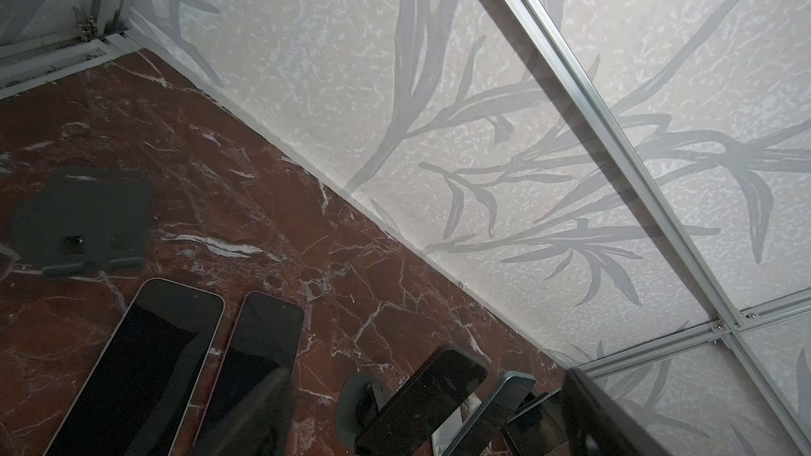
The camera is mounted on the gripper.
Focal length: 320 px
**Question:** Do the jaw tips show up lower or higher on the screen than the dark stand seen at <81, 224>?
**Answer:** lower

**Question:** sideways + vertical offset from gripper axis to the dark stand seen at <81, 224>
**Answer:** left by 26.7 centimetres, then down by 3.3 centimetres

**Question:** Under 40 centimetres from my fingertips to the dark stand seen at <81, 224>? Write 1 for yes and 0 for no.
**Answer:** 1

